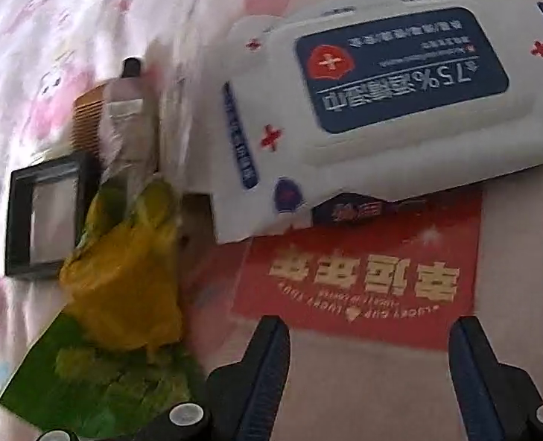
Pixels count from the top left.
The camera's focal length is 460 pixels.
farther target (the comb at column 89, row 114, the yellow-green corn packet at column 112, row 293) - the comb
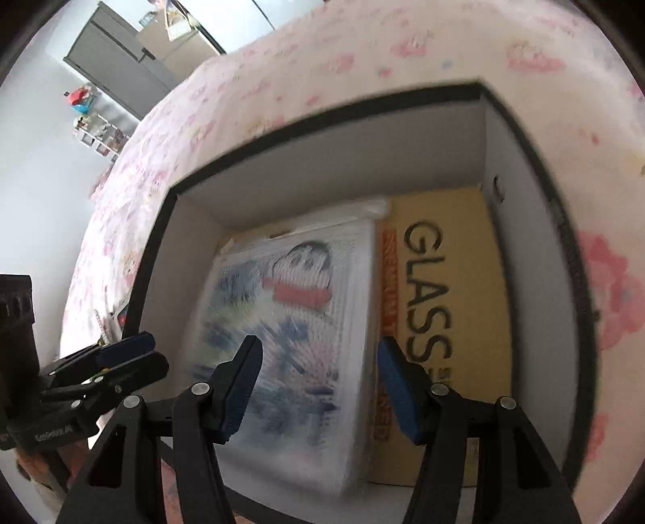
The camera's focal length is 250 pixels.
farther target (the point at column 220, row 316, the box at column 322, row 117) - the point at column 220, row 316
